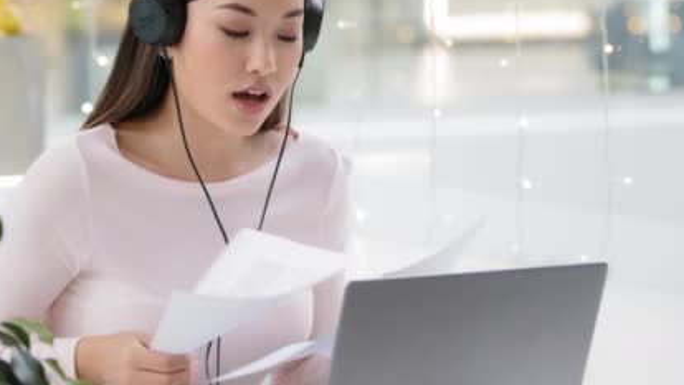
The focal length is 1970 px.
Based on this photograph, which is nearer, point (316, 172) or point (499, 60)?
point (316, 172)

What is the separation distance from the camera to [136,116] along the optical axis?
7.03ft

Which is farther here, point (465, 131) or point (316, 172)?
point (465, 131)

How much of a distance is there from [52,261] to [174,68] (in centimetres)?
24

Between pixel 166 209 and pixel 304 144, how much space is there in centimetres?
22

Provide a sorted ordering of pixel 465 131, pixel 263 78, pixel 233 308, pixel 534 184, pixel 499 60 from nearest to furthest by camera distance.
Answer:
pixel 233 308 → pixel 263 78 → pixel 534 184 → pixel 465 131 → pixel 499 60

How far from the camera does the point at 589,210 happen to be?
4512 millimetres

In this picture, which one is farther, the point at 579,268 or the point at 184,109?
the point at 184,109

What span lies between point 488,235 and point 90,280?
11.8ft

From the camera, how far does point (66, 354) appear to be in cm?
197

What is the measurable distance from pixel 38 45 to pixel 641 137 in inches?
96.1

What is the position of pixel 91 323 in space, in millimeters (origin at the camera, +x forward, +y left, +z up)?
(2072, 262, -137)

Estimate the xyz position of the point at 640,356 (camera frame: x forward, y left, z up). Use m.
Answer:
(2.26, -0.34, -0.19)

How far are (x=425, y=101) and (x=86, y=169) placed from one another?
6766mm

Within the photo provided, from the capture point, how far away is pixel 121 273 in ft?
6.85

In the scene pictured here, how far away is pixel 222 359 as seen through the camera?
2097mm

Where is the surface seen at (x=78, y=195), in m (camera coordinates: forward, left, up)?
(2.06, 0.27, 0.00)

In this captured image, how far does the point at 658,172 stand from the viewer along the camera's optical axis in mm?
4569

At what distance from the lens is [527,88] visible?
31.5 feet

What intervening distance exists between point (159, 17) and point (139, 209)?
0.22 metres

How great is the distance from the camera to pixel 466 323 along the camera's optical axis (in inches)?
65.0

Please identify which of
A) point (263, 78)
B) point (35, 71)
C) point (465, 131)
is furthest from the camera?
point (465, 131)

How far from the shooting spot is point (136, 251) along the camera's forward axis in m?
2.09
